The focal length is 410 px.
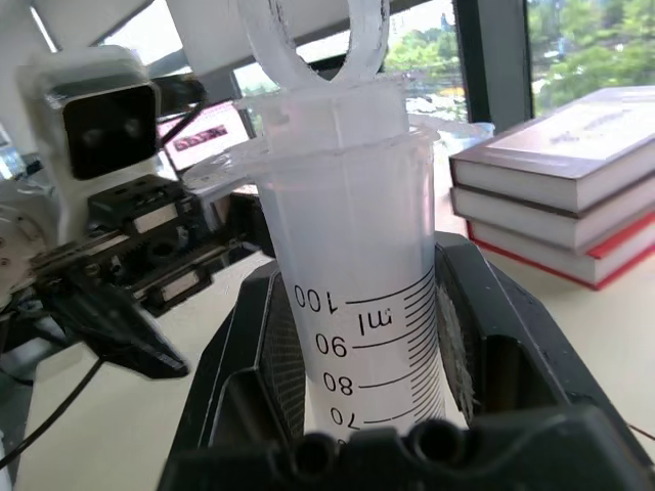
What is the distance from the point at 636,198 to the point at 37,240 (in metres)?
0.467

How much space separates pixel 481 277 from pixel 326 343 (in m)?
0.032

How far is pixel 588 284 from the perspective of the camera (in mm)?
370

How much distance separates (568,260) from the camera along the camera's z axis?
374mm

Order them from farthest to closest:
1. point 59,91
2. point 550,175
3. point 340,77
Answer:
point 550,175
point 59,91
point 340,77

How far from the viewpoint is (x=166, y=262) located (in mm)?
174

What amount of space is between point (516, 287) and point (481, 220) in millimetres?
410

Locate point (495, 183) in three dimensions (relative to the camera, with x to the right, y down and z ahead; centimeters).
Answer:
(17.5, -6.1, 41.1)

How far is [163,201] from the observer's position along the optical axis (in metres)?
0.167

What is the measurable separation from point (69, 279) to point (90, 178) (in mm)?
50

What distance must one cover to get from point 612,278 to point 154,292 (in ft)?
1.303

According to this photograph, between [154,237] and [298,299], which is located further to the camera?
[154,237]

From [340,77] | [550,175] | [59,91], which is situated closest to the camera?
[340,77]

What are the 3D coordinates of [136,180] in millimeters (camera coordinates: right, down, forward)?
(-84, -28, 181)

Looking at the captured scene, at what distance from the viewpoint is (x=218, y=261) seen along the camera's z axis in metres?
0.196

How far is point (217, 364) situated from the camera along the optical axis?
0.065 m

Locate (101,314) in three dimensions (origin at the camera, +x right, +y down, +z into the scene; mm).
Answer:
(-66, 21, 120)

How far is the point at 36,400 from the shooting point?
384 mm

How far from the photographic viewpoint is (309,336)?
0.082m

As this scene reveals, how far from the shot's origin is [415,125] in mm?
77

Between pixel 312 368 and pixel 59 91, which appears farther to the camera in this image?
pixel 59 91

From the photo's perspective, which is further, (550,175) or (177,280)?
(550,175)
